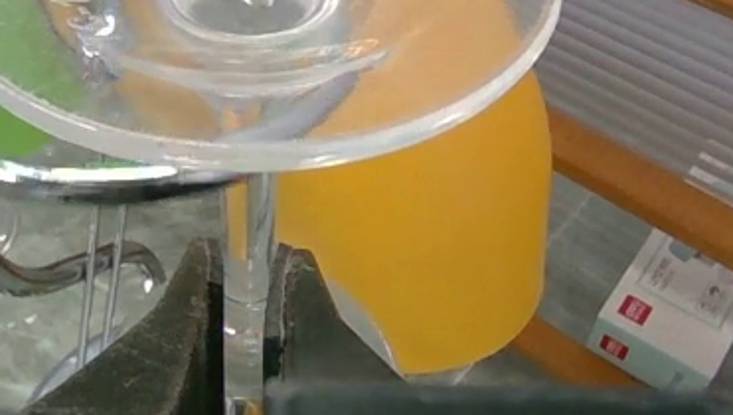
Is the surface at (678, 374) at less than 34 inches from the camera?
Yep.
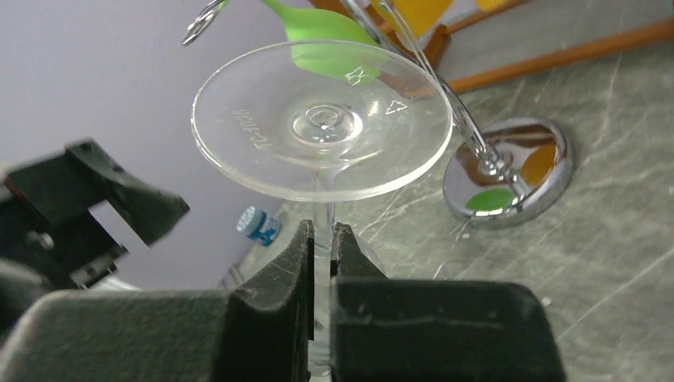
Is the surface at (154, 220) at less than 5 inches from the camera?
Nope.
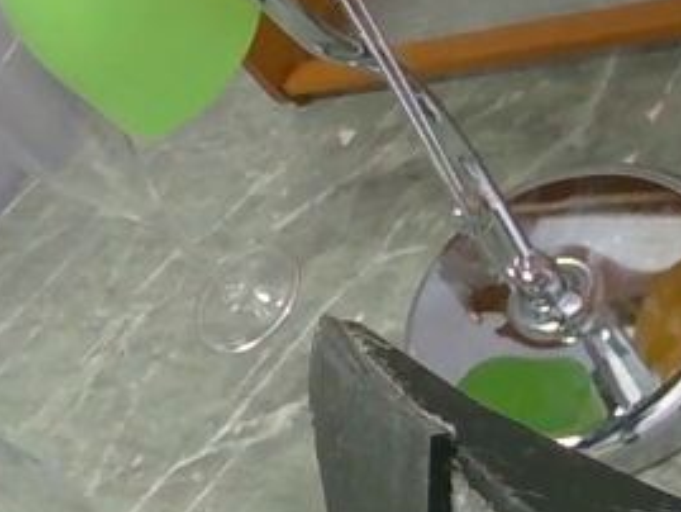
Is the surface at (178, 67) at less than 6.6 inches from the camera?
Nope.
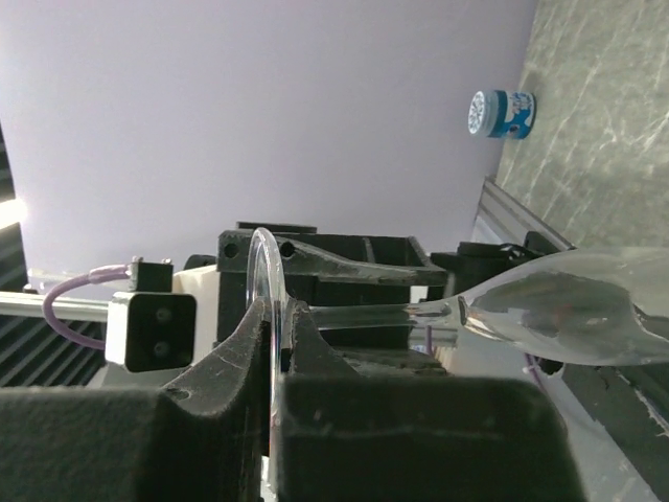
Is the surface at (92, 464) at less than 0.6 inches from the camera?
Nope.
